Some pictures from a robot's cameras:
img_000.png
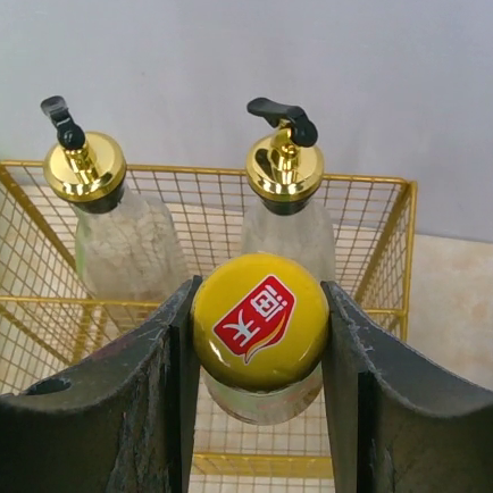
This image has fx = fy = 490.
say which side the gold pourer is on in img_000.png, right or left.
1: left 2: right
1: left
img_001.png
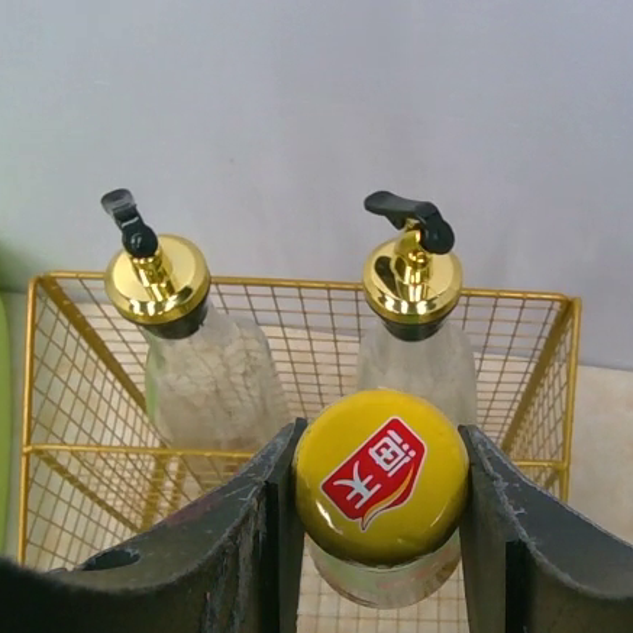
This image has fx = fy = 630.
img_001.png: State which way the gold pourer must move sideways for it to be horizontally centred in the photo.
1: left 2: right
2: right
